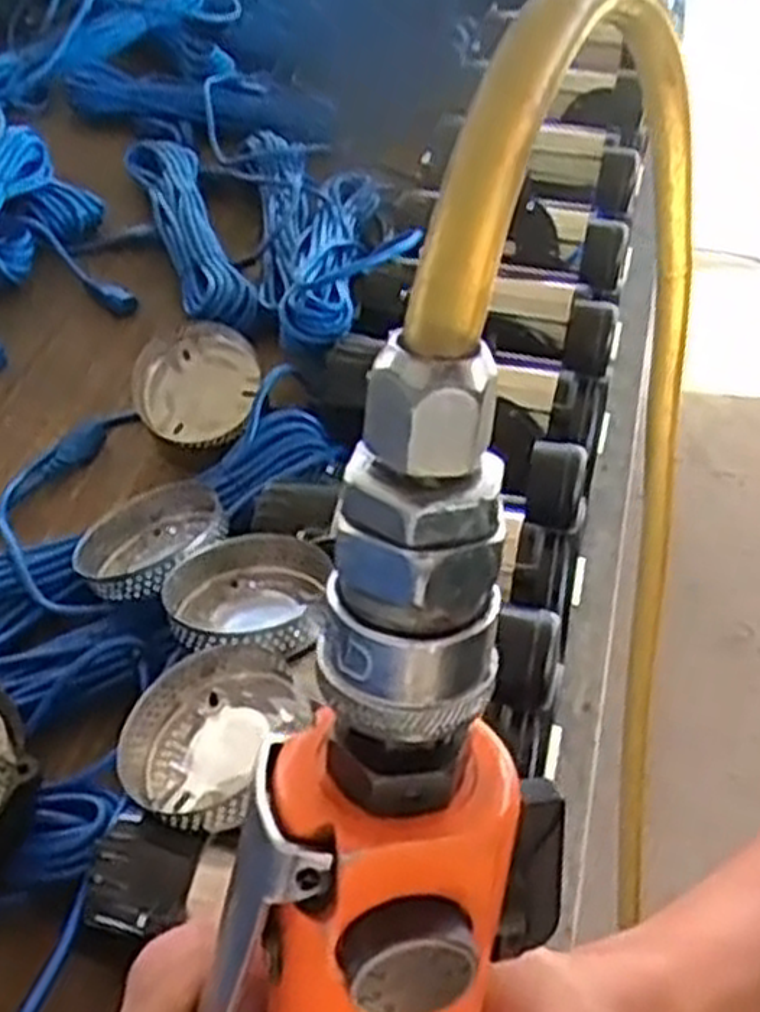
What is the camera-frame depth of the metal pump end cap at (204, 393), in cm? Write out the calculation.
Opposite edges: (131, 384), (260, 384)
Actual size parallel to the image plane ≈ 10.9 cm
Apparent size = 260 - 131 = 129 px
Focal length ≈ 1030 px
Depth = focal length · actual size / apparent size = 1030 · 10.9 / 129 = 87.0 cm
